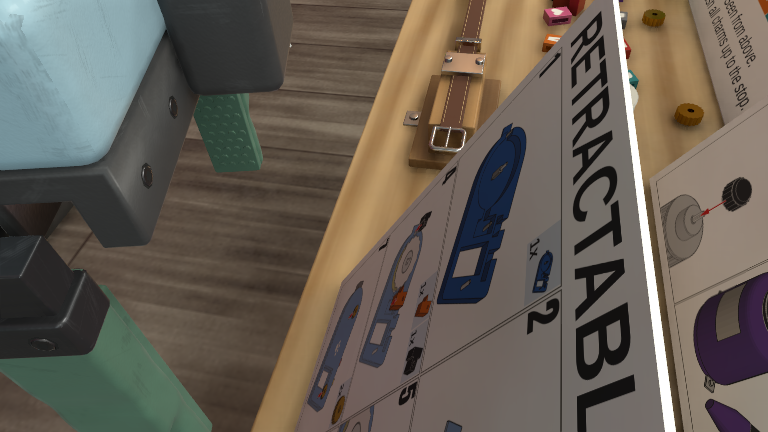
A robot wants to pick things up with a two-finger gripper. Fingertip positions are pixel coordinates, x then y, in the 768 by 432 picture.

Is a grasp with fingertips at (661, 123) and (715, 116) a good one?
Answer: Yes

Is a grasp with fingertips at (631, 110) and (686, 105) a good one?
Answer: No

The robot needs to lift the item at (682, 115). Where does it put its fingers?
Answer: [[663, 112], [711, 126]]

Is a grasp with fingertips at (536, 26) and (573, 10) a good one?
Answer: No

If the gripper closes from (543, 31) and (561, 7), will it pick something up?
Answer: No

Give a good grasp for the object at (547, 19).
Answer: [[541, 9], [557, 31]]

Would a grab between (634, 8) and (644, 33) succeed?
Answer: No

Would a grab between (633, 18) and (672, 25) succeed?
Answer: Yes

